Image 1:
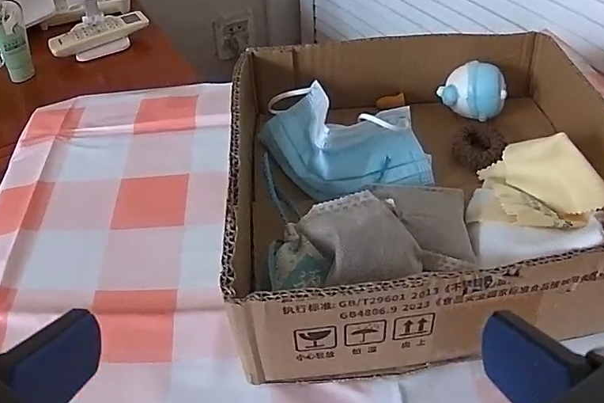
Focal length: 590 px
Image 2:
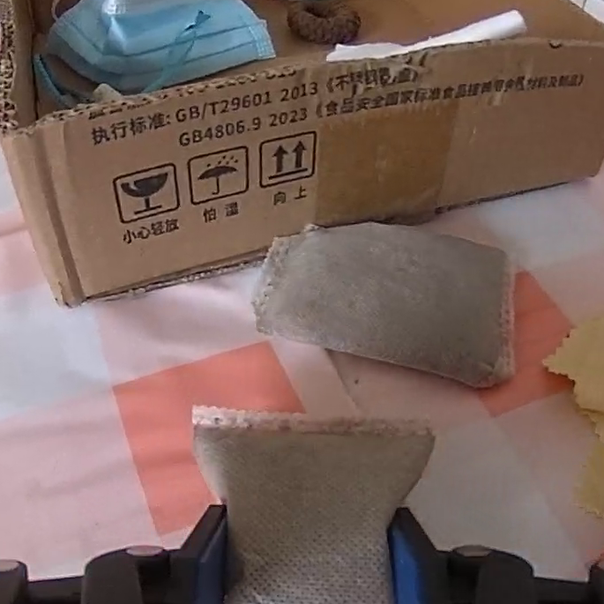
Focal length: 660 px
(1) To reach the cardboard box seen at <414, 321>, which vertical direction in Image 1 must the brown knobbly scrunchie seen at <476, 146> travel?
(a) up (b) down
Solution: (b)
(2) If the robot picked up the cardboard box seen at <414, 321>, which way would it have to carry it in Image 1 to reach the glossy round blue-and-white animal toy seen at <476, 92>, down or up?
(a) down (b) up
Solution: (b)
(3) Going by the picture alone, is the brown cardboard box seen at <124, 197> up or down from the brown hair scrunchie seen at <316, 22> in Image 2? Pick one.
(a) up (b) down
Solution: (b)
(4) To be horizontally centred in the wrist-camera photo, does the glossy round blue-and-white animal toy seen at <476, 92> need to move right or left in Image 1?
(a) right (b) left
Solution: (b)
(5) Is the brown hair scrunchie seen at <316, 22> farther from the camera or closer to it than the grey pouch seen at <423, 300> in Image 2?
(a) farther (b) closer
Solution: (a)
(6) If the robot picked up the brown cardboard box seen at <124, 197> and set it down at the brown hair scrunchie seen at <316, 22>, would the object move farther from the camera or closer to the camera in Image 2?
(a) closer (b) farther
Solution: (b)
